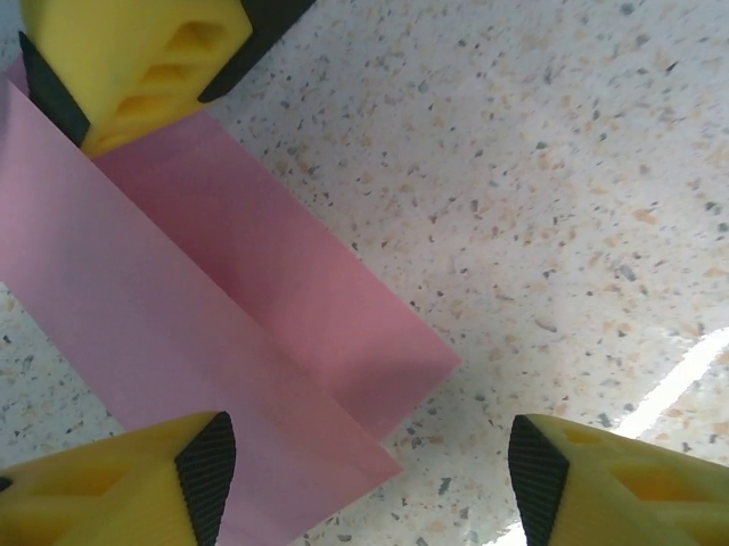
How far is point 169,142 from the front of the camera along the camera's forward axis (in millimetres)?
150

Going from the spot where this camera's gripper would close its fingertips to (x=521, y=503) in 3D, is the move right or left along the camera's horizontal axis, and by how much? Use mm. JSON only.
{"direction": "right", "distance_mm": 30}

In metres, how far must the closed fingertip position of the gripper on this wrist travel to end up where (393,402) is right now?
0.040

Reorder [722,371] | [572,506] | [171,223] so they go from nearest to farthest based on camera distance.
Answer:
[572,506]
[722,371]
[171,223]

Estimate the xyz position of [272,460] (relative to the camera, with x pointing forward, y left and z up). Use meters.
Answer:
(0.136, 0.028, -0.058)

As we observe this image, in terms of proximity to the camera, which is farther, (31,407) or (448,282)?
(31,407)

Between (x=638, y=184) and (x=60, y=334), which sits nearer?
(x=638, y=184)

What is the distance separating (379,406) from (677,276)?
0.091m

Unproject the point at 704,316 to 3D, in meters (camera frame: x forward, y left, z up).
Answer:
(0.120, -0.093, -0.012)

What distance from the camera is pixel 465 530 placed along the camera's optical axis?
0.126 m

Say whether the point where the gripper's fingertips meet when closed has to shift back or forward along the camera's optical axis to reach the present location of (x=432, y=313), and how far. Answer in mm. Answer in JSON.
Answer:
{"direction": "forward", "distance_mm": 39}

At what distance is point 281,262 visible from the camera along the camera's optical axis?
14.1cm

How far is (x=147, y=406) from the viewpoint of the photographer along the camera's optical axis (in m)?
0.144

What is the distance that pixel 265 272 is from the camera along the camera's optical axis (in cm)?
14.1

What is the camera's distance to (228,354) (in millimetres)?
138

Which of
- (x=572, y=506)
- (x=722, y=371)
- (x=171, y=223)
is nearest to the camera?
(x=572, y=506)

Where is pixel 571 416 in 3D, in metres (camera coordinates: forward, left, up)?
(0.123, -0.058, -0.041)

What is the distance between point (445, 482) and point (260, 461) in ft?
0.185

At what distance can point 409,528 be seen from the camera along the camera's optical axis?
0.422 ft

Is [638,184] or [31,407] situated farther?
[31,407]

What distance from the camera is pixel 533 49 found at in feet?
0.434

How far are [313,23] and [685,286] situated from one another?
0.138m

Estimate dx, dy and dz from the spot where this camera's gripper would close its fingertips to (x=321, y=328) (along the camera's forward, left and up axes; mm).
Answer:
(44, 14, 17)

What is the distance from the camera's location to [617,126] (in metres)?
0.127

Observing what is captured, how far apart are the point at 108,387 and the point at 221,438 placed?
8.3cm

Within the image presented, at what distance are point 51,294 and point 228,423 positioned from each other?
0.102m

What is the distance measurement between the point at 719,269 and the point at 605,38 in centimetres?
7.3
